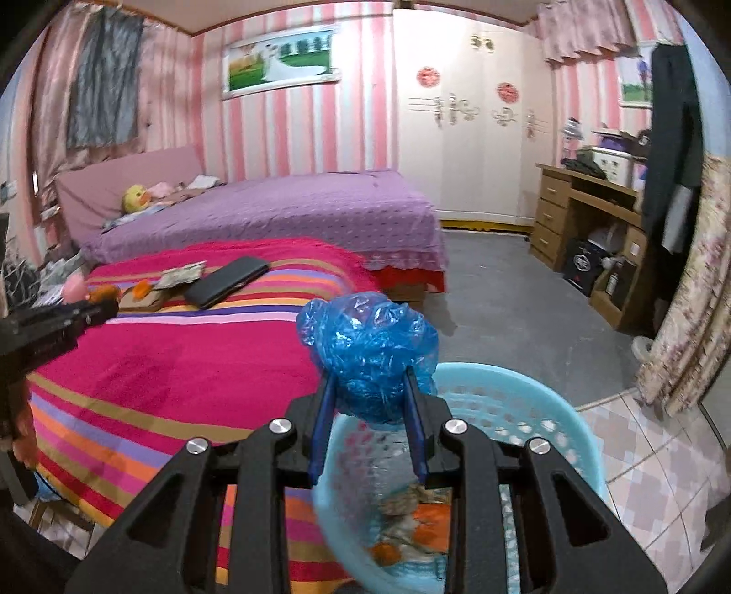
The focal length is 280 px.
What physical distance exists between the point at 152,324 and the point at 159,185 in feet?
7.679

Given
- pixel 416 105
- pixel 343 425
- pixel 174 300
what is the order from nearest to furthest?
1. pixel 343 425
2. pixel 174 300
3. pixel 416 105

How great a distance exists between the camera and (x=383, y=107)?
240.4 centimetres

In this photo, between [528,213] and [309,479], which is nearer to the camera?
[309,479]

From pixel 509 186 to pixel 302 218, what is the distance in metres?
2.084

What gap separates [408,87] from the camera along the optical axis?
72.01 inches

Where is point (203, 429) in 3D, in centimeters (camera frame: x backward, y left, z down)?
(-20.1, 14.5, 11.5)

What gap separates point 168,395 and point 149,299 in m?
0.276

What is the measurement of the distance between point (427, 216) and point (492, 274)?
0.818 meters

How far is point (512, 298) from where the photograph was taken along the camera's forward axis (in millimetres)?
1377

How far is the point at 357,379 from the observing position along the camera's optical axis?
0.104 metres

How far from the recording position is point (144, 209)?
5.055ft

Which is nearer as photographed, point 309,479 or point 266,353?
point 309,479

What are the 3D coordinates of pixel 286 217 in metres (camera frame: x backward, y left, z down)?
(-1.054, 0.317, -0.328)

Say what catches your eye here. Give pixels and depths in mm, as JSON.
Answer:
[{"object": "light blue trash basket", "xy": [548, 411], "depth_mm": 227}, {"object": "crumpled blue plastic bag", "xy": [368, 352], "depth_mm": 104}]

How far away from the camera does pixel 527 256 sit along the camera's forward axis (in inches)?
75.35

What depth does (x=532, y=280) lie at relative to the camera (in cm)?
156.0

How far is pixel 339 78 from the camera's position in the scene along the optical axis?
7.279 feet
